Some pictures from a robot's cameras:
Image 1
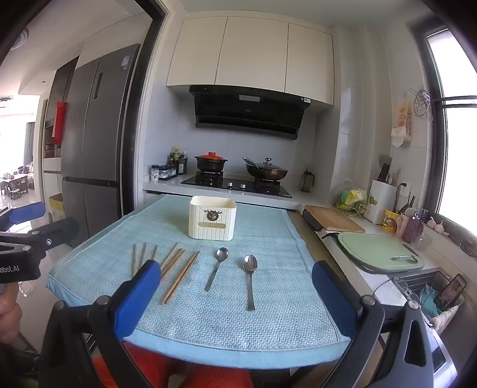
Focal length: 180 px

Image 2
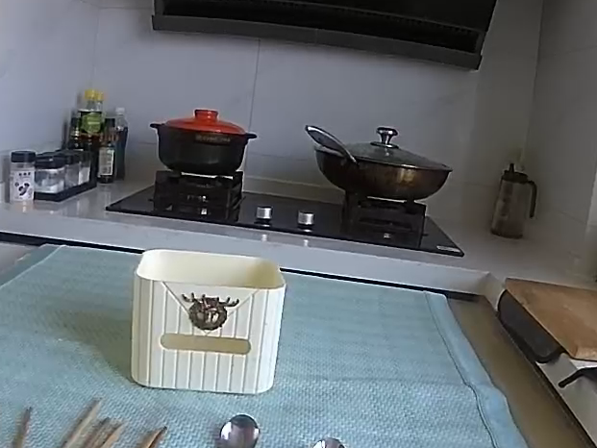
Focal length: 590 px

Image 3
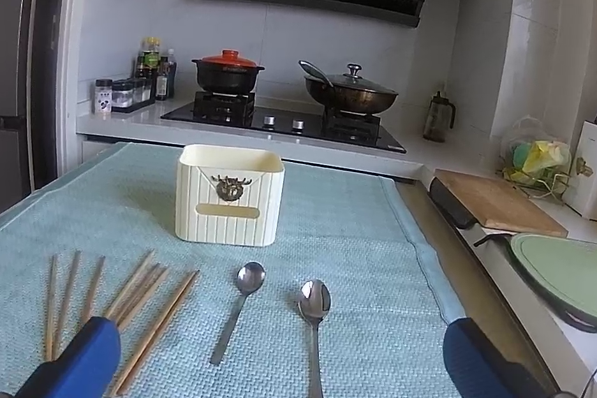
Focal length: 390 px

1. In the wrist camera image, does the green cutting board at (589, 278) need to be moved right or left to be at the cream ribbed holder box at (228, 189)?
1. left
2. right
1
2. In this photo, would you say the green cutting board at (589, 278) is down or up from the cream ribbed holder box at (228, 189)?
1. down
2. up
1
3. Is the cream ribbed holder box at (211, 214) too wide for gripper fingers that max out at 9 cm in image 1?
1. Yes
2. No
1
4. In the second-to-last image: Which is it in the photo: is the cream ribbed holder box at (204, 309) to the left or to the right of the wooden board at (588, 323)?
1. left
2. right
1
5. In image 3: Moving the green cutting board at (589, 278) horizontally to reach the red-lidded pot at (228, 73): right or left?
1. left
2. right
1
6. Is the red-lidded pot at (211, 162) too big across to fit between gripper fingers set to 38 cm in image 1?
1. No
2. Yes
1
